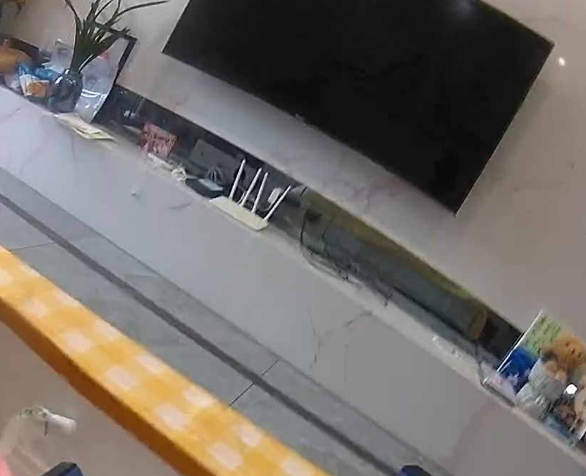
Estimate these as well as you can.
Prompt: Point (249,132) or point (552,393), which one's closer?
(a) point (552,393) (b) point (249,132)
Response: a

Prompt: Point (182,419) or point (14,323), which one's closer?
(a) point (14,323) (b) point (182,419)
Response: a

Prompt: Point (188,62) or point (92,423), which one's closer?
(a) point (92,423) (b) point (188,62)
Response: a

